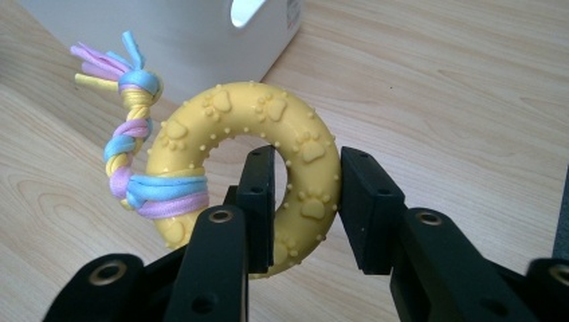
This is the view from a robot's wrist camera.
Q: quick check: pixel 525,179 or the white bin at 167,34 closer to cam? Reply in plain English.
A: It looks like the white bin at 167,34 is nearer.
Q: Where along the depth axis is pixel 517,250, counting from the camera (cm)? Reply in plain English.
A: About 21.9cm from the camera.
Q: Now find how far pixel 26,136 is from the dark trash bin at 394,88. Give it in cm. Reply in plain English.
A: There isn't a dark trash bin in this view.
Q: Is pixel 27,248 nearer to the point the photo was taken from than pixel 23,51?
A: yep
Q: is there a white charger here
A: nope
